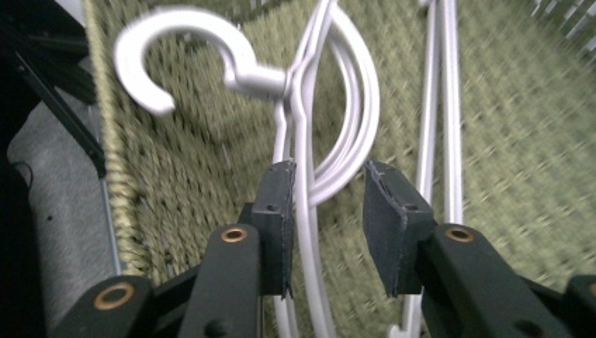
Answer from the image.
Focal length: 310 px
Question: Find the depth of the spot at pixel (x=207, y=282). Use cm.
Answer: about 5.7 cm

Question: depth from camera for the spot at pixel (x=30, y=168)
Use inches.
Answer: about 44.2 in

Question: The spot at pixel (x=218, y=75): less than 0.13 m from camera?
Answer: no

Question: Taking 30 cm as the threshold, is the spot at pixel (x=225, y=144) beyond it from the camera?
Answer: no

